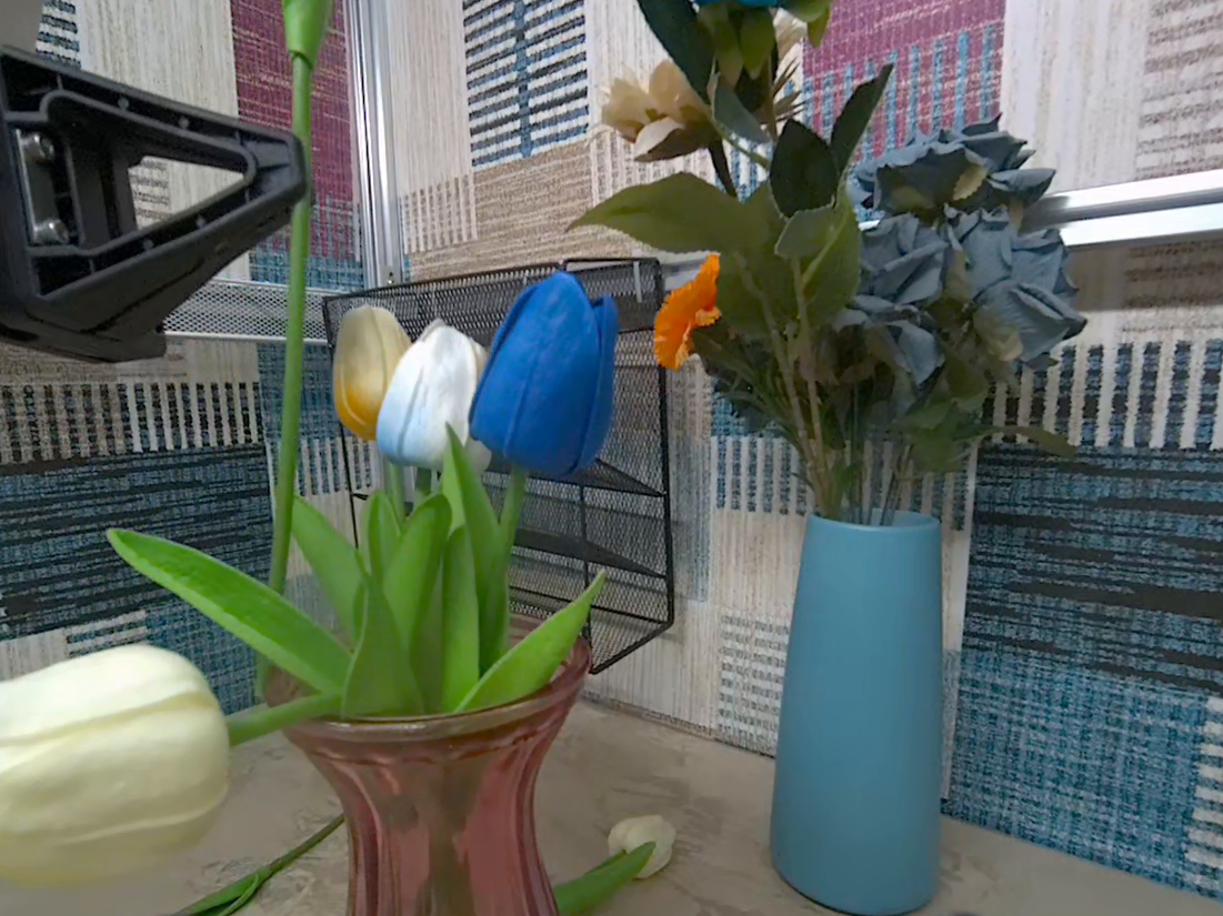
the tall blue vase measured length = 0.212 meters
Euclidean distance the tall blue vase located at (855, 802) to the cream tulip located at (54, 746) = 0.406 meters
